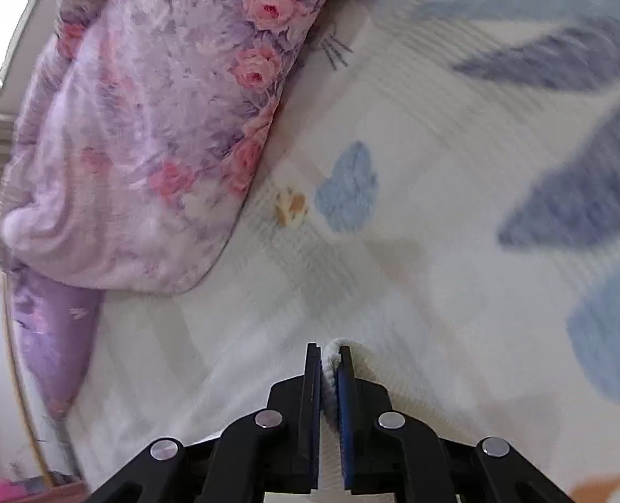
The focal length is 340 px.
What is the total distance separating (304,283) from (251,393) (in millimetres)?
125

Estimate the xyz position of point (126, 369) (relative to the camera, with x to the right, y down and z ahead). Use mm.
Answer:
(-313, 193, 483)

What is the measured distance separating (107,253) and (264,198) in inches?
10.35

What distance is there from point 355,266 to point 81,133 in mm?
369

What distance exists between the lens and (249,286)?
0.312 metres

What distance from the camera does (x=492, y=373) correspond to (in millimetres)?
181

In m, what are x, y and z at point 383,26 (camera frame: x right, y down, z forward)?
(0.059, -0.193, 0.236)

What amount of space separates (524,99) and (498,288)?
128 mm

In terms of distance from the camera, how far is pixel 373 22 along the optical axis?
24.1 cm

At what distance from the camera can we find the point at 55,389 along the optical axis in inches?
26.08

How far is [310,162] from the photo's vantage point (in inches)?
10.83

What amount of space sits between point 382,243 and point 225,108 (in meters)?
0.164

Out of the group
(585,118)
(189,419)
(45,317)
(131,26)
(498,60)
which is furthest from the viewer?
(45,317)

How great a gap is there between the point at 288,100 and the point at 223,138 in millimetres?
75

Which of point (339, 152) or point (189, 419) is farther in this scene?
point (189, 419)

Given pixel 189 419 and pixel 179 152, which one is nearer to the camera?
pixel 179 152

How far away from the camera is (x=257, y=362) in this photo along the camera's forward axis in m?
0.297

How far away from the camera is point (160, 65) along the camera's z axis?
240 mm

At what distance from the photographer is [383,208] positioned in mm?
235

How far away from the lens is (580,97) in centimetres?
14.9

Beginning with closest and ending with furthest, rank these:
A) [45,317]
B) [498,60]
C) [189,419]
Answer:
1. [498,60]
2. [189,419]
3. [45,317]

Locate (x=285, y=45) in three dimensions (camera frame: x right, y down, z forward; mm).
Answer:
(-21, -168, 237)

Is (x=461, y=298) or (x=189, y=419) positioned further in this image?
(x=189, y=419)
